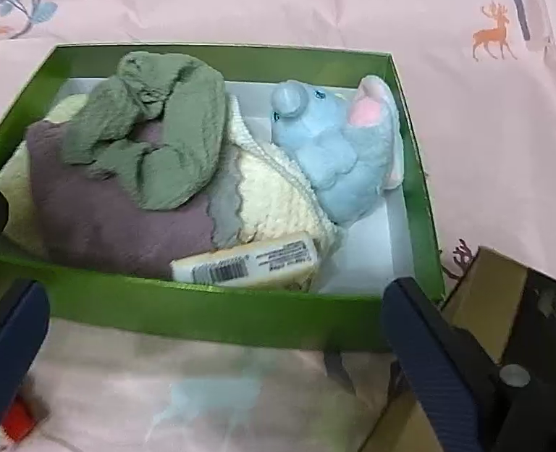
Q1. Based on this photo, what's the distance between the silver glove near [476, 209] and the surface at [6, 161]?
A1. This photo doesn't show any silver glove.

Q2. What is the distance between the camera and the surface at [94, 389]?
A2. 8.8 inches

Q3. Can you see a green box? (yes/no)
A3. Yes

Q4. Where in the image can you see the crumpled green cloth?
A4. [161, 137]

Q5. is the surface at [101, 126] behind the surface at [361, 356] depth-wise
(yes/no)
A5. No

